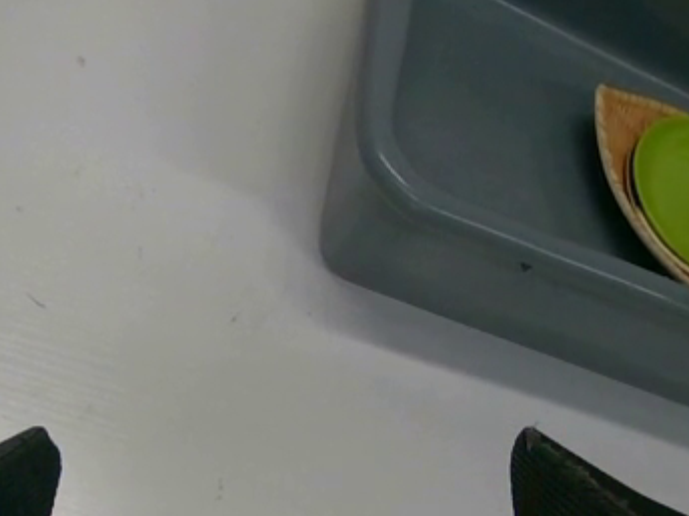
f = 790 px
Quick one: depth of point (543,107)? approx. 0.662 m
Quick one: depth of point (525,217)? approx. 0.603 m
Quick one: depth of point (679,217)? approx. 0.640 m
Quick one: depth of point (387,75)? approx. 0.406 m
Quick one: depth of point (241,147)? approx. 0.529 m
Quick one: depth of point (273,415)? approx. 0.457 m
